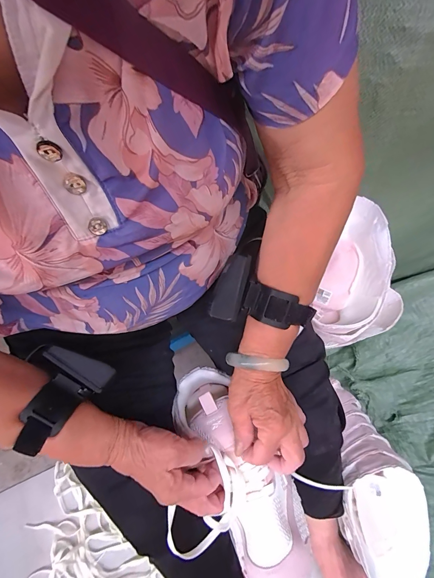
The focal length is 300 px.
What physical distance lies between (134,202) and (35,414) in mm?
199

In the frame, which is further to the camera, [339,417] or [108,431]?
[339,417]

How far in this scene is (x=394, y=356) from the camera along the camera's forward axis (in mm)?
735

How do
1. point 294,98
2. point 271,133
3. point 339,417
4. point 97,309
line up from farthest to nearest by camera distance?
1. point 339,417
2. point 97,309
3. point 271,133
4. point 294,98

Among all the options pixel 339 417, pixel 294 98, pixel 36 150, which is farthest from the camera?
pixel 339 417

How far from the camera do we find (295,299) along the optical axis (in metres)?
0.284

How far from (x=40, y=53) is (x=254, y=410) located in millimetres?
297

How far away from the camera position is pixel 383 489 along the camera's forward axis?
1.678 ft

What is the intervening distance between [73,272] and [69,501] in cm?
60.1

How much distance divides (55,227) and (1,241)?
34 mm

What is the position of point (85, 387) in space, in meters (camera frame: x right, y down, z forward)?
(-0.129, 0.097, 0.287)

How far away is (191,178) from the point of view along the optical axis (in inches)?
8.52

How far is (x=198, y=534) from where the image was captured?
34.0 centimetres

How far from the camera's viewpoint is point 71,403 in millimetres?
274

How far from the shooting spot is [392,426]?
25.47 inches

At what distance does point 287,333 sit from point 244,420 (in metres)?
0.098

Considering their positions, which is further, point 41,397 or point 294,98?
point 41,397

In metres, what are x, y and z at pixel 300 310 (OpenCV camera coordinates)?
(0.083, 0.022, 0.292)

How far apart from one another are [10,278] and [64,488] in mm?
585

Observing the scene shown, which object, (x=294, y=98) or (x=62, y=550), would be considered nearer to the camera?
(x=294, y=98)

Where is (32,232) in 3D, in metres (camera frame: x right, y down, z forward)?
(-0.121, -0.037, 0.198)

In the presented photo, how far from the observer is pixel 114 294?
291 mm

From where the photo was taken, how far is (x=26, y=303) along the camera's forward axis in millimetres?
295
